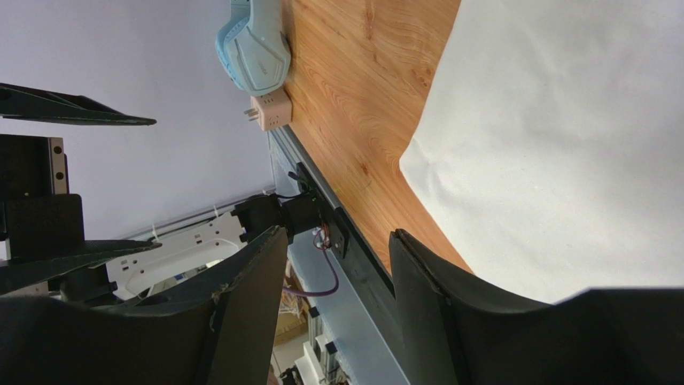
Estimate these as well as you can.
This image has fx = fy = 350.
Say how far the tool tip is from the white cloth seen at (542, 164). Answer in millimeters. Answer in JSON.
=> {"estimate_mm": 138}
